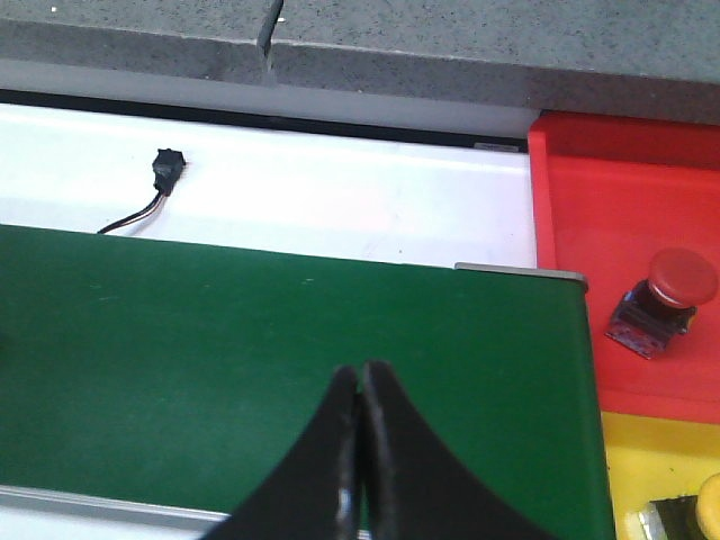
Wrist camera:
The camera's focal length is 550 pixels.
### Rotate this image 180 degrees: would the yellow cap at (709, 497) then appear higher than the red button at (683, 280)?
Yes.

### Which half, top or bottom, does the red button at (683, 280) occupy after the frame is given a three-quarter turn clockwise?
Top.

